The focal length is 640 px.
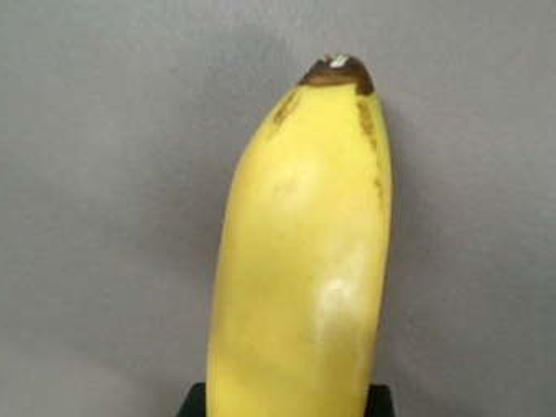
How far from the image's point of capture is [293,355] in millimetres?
137

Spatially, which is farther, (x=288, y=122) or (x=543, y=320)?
(x=543, y=320)

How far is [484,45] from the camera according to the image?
0.163 metres

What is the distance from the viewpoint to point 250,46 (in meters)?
0.168

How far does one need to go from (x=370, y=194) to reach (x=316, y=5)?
0.058m

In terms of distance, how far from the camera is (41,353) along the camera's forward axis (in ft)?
0.615

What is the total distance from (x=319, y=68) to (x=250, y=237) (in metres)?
0.041

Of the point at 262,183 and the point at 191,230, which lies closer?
the point at 262,183

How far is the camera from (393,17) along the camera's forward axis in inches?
6.45

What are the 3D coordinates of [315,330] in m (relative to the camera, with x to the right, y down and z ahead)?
(0.008, 0.026, 0.136)

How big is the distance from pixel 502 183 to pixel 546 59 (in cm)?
3.4

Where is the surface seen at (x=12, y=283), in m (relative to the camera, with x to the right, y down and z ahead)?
(-0.074, 0.021, 0.185)

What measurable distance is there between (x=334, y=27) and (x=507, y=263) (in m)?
0.080

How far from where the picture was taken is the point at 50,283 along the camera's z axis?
0.184 metres

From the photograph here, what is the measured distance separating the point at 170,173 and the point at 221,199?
15mm

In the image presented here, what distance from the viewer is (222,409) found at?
0.471 ft

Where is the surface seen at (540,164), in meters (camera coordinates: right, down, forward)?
(0.071, -0.012, 0.167)

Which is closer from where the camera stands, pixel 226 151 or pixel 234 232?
pixel 234 232

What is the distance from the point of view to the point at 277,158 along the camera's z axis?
13.9 cm

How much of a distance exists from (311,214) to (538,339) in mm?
85

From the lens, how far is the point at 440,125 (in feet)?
0.549
